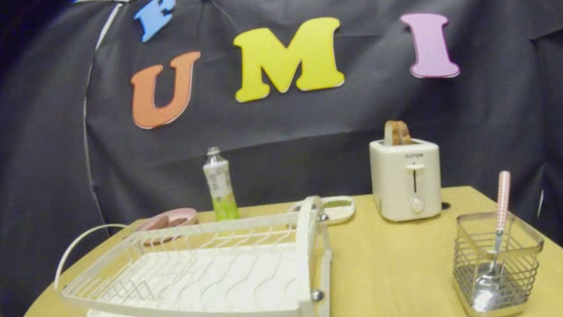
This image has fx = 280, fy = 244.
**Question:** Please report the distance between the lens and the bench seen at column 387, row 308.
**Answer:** Around 25.7cm.

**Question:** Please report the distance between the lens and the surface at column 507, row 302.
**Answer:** Around 17.0cm.

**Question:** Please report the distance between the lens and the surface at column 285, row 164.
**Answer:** Around 88.6cm.

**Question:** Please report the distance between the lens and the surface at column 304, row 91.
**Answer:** Around 86.4cm.

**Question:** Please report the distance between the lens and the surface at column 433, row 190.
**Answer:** Around 48.3cm.

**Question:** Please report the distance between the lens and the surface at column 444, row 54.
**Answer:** Around 74.7cm.

